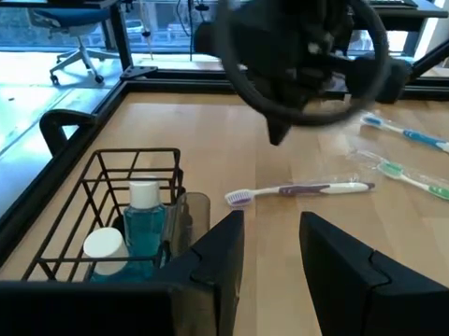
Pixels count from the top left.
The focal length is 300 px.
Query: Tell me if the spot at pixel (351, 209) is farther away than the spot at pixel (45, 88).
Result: no
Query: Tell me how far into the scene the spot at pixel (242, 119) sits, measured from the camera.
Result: 20.0 inches
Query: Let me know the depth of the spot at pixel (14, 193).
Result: 63.6 inches
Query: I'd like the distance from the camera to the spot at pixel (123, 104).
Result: 21.8 inches
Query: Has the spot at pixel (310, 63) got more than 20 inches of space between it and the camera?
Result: no
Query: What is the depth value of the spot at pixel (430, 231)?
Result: 12.3 inches
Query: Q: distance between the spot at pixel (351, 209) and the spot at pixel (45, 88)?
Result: 113.3 inches
